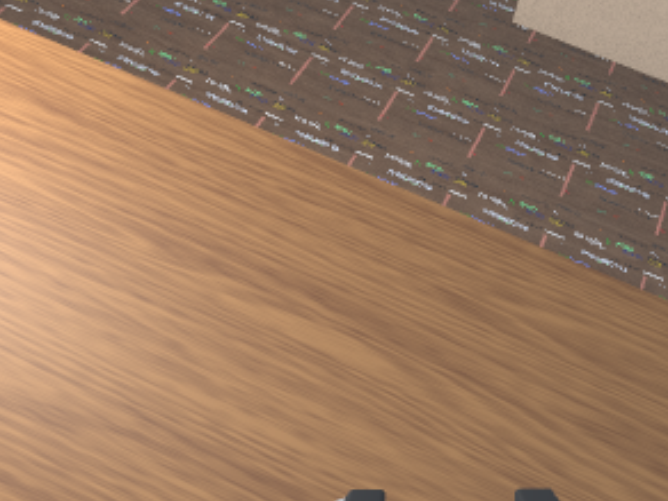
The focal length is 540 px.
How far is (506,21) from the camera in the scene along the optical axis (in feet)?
7.42

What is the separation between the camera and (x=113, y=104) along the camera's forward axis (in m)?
0.68

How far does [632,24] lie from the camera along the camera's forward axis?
2.02 m

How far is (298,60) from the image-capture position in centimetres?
210.7

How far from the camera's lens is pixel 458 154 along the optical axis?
1.86 meters

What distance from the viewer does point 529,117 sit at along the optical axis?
6.435 feet

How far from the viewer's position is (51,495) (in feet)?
1.41
